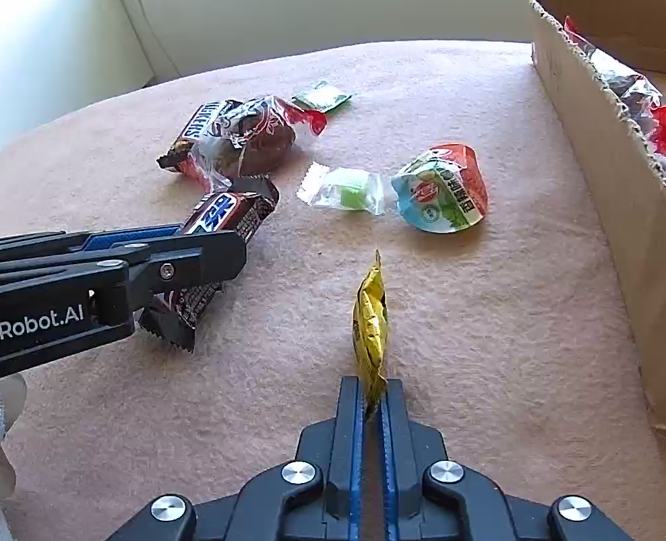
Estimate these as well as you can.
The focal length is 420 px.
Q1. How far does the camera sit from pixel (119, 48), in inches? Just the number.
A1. 26.3

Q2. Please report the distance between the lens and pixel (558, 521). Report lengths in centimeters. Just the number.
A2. 5.7

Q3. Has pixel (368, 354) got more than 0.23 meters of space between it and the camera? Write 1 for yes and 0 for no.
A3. 0

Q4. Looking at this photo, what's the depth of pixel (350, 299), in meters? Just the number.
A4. 0.153

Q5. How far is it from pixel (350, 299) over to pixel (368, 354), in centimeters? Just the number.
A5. 4.2

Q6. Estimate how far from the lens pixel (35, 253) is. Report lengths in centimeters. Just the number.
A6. 13.2

